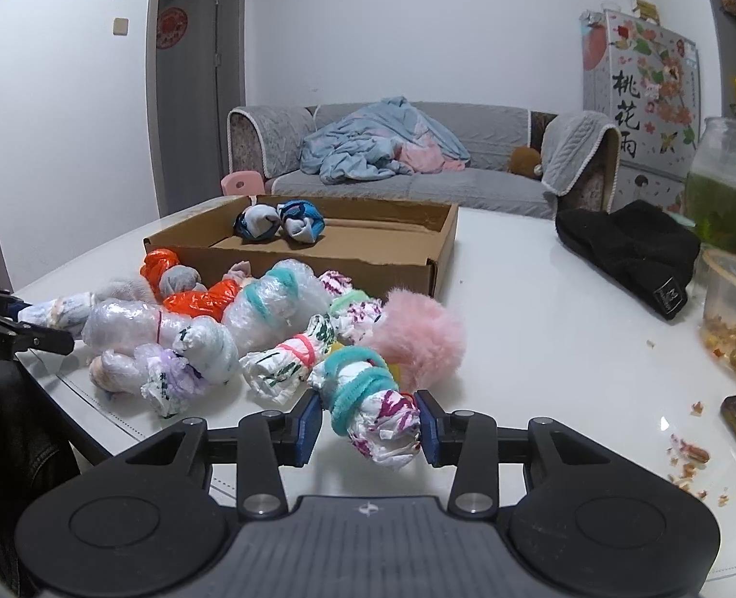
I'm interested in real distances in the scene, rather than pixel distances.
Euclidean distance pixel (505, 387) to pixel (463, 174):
4.7 feet
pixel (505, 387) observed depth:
0.7 feet
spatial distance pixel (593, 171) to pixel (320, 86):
5.3 feet
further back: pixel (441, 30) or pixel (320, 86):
pixel (320, 86)
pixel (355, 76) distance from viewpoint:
5.9 feet
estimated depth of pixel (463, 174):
4.8 feet
